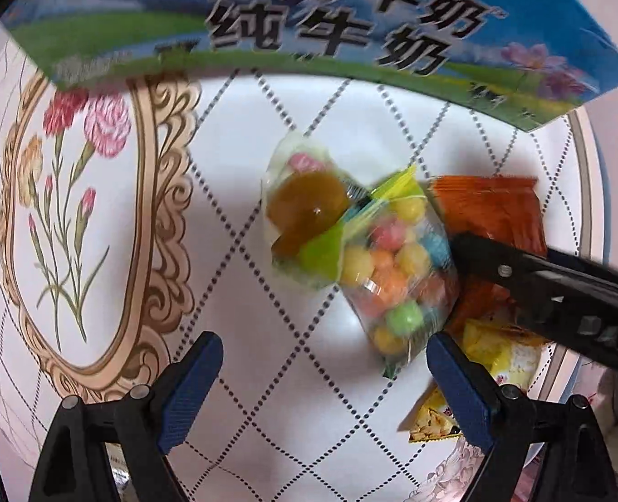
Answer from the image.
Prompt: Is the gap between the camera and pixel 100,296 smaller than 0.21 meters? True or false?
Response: True

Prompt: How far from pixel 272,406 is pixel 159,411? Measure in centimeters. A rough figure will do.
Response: Around 9 centimeters.

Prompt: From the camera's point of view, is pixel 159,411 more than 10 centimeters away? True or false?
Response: False

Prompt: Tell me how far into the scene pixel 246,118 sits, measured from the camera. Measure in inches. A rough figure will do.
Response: Depth: 5 inches.

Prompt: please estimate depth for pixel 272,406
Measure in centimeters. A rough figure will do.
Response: Depth: 14 centimeters.

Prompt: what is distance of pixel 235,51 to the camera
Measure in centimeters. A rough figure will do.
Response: Depth: 11 centimeters.

